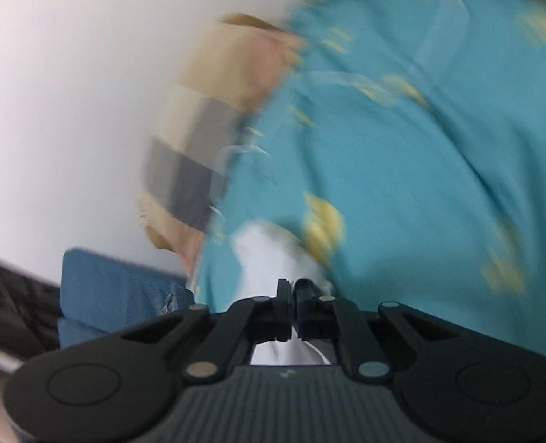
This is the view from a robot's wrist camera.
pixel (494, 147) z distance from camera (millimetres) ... 129
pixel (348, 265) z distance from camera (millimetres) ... 228
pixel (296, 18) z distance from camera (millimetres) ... 601
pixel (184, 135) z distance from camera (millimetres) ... 764
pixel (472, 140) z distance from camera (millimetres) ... 147
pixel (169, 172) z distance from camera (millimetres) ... 803
